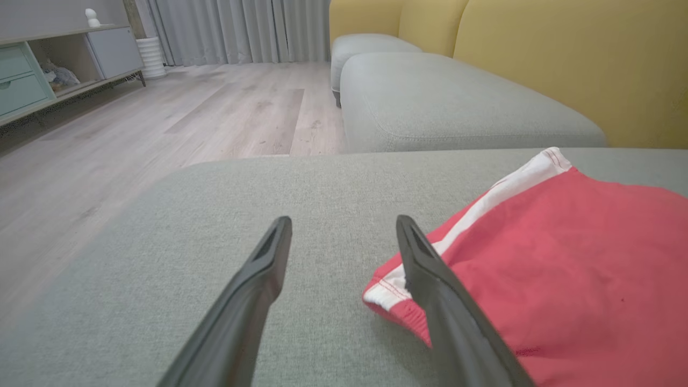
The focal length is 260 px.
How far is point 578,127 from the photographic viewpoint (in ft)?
1.87

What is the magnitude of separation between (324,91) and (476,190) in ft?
6.66

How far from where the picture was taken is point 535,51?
83.4cm

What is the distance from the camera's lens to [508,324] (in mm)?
139

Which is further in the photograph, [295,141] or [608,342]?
[295,141]

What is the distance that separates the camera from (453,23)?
1.37 meters

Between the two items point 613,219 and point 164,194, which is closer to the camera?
point 613,219

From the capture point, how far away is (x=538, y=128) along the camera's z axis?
0.55 m

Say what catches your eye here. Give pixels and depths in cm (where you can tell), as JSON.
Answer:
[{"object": "low cabinet", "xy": [48, 65]}, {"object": "red garment", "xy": [564, 269], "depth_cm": 17.3}]

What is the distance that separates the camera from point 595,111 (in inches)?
25.20

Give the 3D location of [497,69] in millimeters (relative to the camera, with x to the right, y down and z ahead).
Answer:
(614, -544, 1029)

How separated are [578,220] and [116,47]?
288.2 centimetres

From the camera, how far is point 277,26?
9.919 ft

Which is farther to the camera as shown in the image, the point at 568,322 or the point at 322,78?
the point at 322,78

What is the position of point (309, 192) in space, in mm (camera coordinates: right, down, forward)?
(-39, -15, 300)

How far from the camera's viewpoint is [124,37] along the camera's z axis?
2.02 m

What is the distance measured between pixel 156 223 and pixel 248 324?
0.27 m

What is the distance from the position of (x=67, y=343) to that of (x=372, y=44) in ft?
6.44
